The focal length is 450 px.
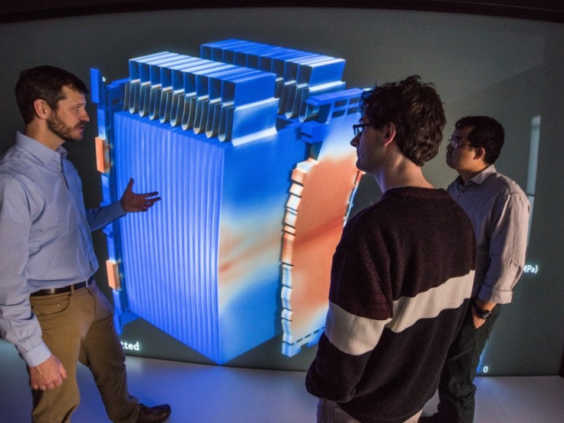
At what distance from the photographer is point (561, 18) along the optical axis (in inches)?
78.6

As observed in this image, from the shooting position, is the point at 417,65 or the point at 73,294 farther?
the point at 417,65

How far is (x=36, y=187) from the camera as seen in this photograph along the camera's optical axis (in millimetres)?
1462

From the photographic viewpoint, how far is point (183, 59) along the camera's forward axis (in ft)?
6.47

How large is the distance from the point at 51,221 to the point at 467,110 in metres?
1.83

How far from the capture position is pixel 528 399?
7.90 ft

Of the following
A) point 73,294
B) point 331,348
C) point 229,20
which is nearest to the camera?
point 331,348

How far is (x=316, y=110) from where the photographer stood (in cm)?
193

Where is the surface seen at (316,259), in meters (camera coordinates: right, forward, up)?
(0.17, 2.24, -0.24)

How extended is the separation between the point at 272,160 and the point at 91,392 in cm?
156

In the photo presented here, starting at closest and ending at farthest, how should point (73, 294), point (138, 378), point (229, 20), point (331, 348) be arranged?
point (331, 348), point (73, 294), point (229, 20), point (138, 378)

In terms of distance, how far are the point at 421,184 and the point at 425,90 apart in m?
0.23

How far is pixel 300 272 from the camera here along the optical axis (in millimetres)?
2218

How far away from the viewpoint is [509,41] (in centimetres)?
202

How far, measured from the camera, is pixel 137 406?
2.04 m

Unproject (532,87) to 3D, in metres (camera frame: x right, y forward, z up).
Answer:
(1.17, 2.10, 0.58)

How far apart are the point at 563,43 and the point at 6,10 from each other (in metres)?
2.56

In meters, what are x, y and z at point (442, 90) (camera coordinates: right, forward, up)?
(0.74, 2.08, 0.56)

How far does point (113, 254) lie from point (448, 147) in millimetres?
1702

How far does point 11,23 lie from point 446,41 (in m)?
2.01

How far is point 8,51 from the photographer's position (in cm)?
217

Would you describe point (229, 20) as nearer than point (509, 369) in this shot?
Yes
